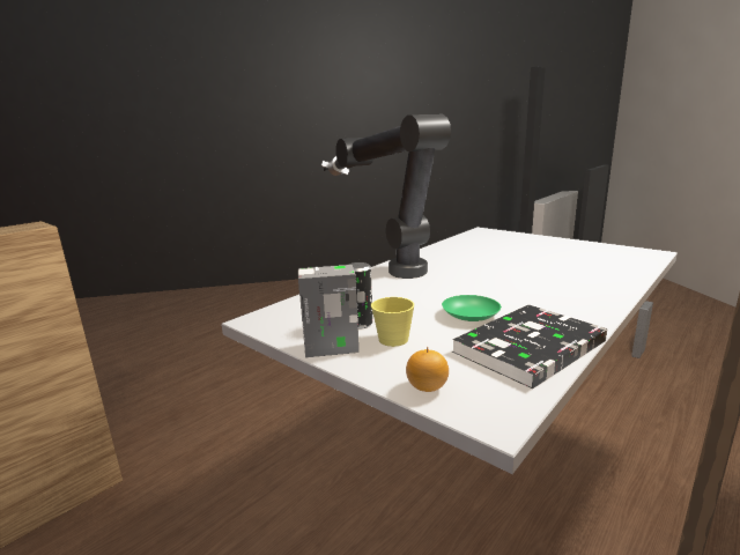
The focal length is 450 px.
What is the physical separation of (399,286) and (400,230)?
0.149 metres

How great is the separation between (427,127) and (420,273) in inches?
15.47

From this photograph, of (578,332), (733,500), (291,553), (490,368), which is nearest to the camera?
(490,368)

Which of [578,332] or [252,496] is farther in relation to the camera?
[252,496]

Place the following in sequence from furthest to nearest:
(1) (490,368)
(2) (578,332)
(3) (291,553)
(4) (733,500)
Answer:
1. (4) (733,500)
2. (3) (291,553)
3. (2) (578,332)
4. (1) (490,368)

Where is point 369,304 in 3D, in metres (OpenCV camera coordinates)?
(-0.001, 0.057, 0.954)

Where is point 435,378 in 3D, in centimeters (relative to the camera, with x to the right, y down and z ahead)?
(10.1, 15.6, 69.9)

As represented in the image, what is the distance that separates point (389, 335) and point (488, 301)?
0.953 ft

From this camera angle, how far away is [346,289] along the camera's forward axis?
82.1 cm

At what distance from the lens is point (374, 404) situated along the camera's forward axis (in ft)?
2.428

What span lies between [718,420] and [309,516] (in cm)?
145.2

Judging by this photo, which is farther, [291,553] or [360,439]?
[360,439]

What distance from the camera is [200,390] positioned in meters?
2.359

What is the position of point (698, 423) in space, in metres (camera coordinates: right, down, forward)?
(1.422, 0.632, 1.962)

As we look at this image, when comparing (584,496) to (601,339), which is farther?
(584,496)

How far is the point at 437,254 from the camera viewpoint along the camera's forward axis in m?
1.481

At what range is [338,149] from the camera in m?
1.421

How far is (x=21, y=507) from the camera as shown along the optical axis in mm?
1511

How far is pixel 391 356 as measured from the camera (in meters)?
0.845

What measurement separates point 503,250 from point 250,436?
52.68 inches

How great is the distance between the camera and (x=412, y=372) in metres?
0.710

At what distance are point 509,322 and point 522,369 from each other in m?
0.186

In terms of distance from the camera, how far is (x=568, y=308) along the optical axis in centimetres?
103.0
